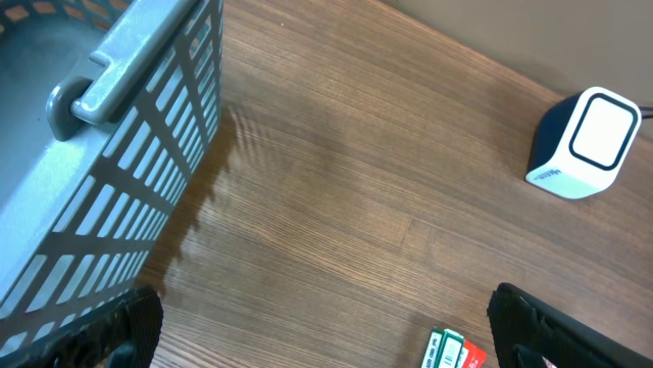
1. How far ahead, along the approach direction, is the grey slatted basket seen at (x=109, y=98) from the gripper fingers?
Around 3.5 cm to go.
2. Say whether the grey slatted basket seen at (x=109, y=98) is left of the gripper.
Yes
